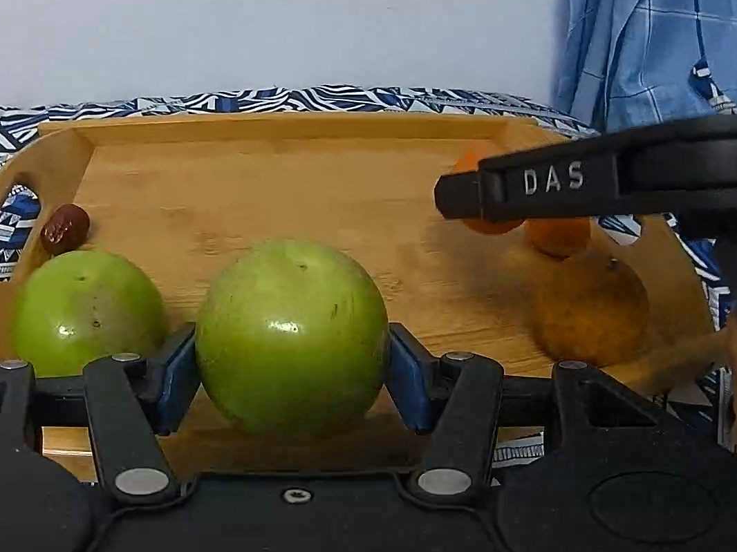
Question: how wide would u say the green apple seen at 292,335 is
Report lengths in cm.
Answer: 4.8

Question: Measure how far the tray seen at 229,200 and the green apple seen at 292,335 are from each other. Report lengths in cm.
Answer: 18.1

